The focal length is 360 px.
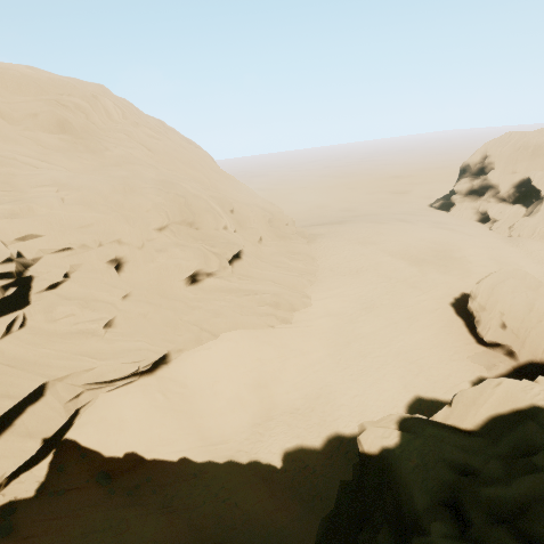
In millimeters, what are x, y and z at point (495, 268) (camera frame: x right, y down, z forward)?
(26231, -270, 41592)

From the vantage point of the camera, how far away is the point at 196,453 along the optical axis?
19.5 meters

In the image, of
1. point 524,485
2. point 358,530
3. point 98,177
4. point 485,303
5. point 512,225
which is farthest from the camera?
point 512,225

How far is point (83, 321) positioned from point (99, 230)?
5305mm

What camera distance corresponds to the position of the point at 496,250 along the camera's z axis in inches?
1908

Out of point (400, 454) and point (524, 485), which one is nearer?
point (524, 485)

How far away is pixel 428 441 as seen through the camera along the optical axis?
331 inches

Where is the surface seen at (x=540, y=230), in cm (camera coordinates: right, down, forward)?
(4177, -619, 5551)

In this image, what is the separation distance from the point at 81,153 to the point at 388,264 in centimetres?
2983

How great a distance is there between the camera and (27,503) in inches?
594

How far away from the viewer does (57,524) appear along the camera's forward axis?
1458 centimetres

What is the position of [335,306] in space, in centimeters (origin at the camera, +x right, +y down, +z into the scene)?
(581, 320, 3236)

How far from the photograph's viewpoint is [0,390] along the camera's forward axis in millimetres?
15446

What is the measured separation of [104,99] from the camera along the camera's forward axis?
3157 centimetres

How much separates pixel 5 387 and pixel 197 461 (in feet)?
31.6

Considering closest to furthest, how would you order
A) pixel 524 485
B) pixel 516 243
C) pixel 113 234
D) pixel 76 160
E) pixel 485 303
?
pixel 524 485 < pixel 113 234 < pixel 76 160 < pixel 485 303 < pixel 516 243

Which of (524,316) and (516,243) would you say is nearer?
(524,316)

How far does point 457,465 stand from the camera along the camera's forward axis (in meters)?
7.69

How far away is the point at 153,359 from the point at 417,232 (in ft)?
141

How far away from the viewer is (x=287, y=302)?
30.4m

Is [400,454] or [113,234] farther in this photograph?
[113,234]

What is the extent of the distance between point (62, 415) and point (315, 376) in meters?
15.5

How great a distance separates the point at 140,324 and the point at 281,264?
16.3m
